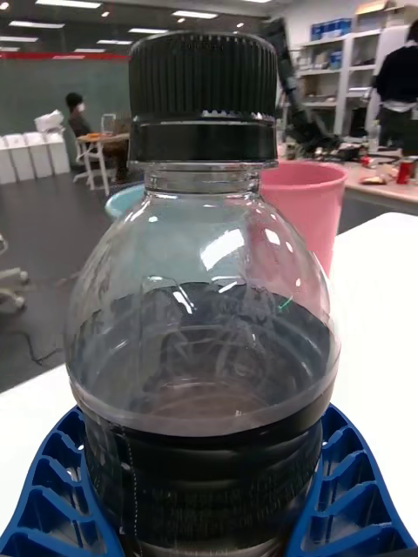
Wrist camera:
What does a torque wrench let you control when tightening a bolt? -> How much torque is applied
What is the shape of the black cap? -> Short ridged cylinder
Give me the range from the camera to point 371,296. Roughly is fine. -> about 2 ft
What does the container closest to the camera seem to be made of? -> Clear plastic
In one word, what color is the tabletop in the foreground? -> White
